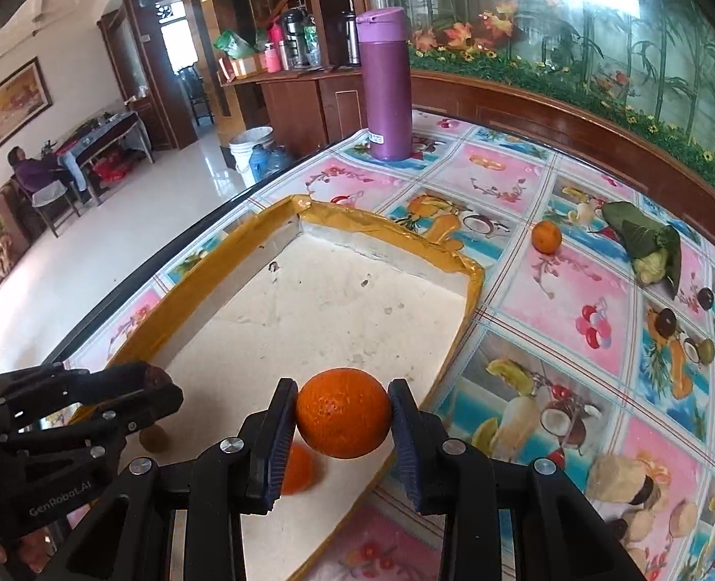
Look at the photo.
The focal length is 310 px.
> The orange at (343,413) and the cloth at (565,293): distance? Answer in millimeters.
235 millimeters
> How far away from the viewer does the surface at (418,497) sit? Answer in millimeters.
64 millimeters
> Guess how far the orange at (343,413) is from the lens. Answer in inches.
3.8 inches
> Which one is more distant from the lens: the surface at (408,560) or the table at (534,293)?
the table at (534,293)
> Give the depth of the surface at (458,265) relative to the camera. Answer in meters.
0.217 meters
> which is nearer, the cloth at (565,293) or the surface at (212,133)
the cloth at (565,293)
